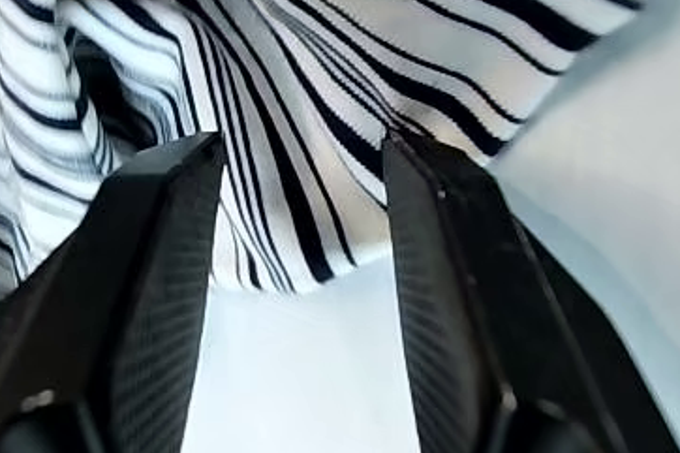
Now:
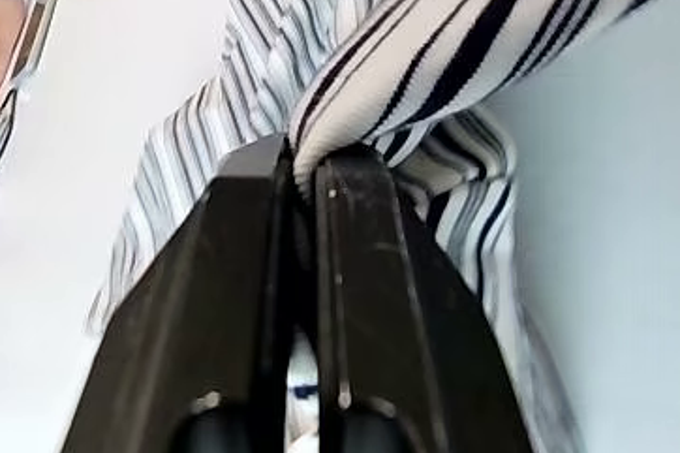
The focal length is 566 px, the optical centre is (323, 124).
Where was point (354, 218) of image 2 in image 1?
on the gripper
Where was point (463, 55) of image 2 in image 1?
moved
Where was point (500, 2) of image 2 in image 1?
moved
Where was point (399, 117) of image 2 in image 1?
moved
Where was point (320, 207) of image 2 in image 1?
on the gripper
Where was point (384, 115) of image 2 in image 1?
moved
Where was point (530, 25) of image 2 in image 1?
moved
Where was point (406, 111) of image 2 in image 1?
moved
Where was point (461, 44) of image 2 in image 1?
moved
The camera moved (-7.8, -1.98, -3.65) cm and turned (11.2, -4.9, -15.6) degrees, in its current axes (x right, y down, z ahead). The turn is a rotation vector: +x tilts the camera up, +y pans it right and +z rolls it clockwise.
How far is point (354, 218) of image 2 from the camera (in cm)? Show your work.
Match in image 1: it moves with the camera, so can't triangulate
Estimated depth ≈ 6.9 cm
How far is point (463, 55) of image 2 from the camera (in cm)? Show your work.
Match in image 1: it moved, so can't triangulate
Estimated depth ≈ 8.1 cm
